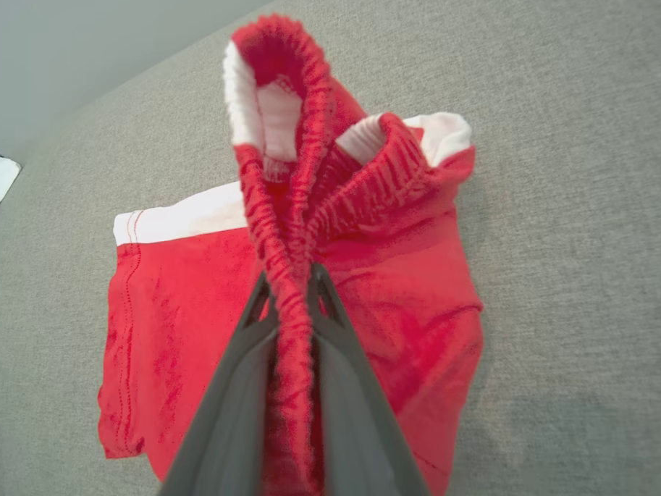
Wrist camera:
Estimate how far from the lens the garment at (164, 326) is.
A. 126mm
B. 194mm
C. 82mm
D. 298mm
B.
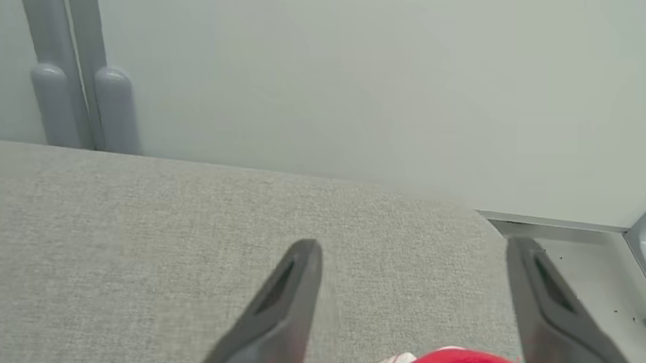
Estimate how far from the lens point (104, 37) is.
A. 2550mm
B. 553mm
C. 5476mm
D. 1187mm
B.
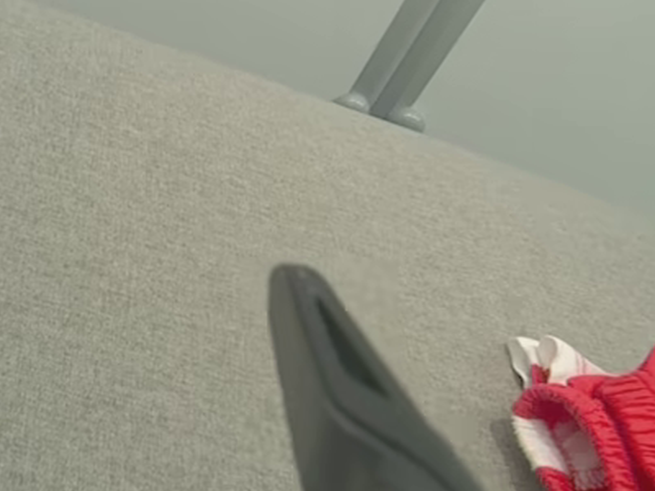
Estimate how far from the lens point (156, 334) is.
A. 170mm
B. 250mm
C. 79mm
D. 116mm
B.
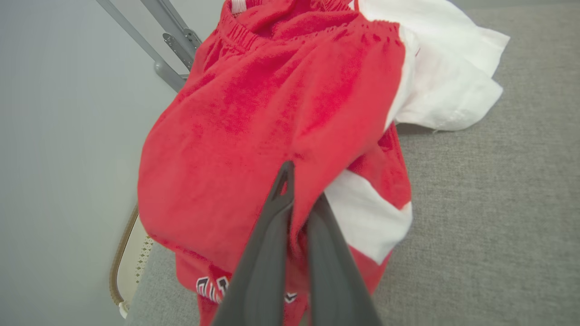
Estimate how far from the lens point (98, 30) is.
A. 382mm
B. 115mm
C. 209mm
A.
